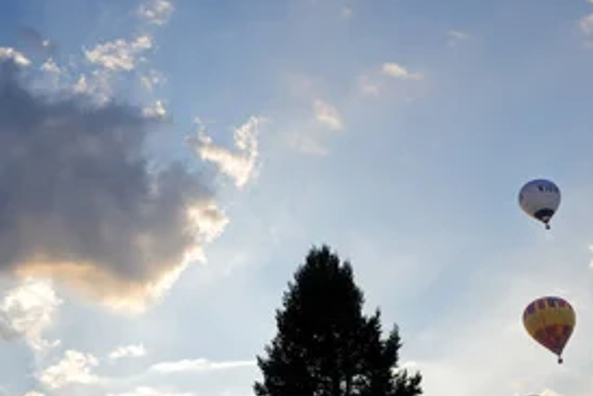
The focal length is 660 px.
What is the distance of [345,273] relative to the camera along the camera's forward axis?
1239 inches

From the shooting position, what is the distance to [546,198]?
37.8 m

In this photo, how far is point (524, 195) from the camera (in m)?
38.7

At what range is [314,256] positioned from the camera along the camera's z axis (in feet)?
106

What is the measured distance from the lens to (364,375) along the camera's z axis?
2893 centimetres

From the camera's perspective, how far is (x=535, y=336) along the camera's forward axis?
38.9 metres

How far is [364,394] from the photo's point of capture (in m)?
28.3

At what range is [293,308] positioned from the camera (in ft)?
101
